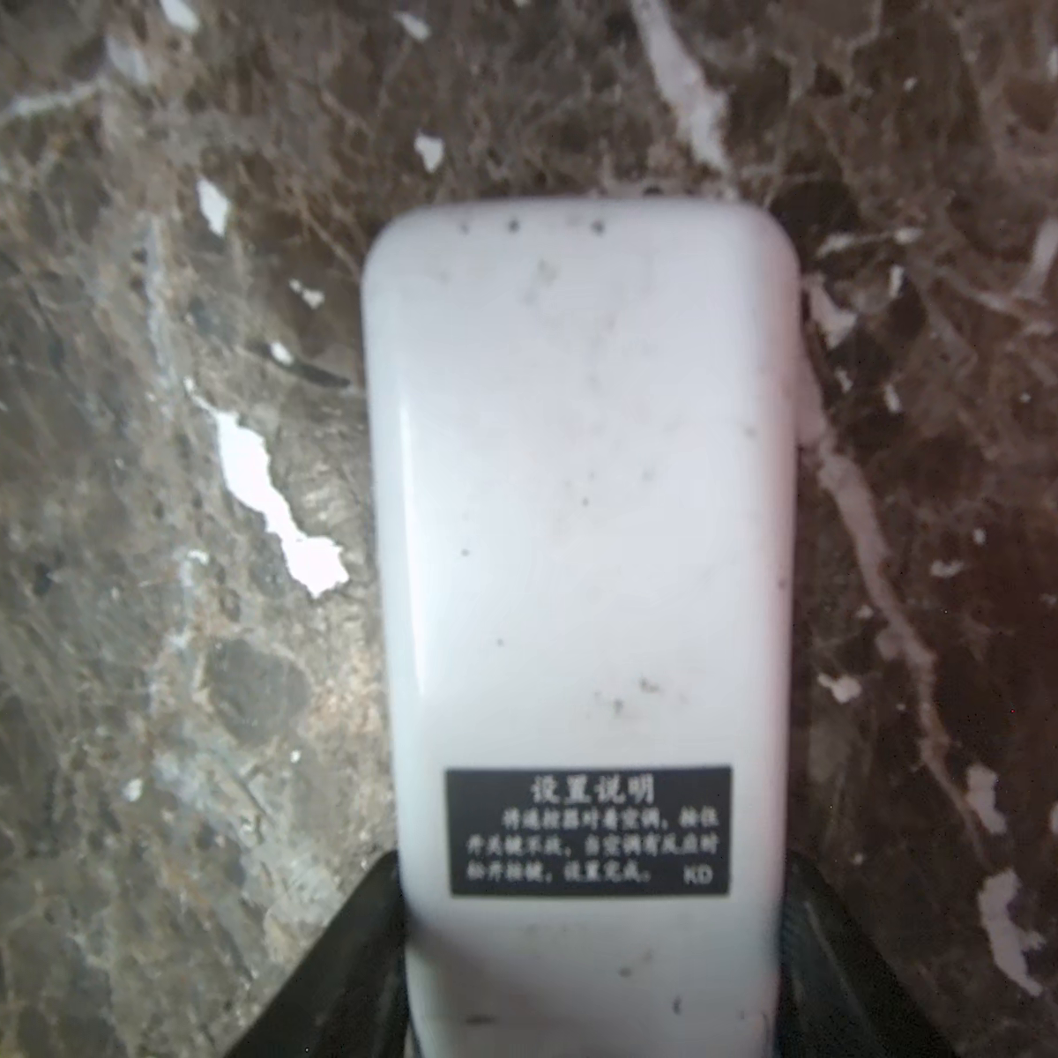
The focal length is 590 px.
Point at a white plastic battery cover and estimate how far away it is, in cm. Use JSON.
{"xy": [584, 332], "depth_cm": 7.0}
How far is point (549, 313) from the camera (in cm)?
6.9
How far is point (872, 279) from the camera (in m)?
0.089
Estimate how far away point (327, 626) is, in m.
0.096
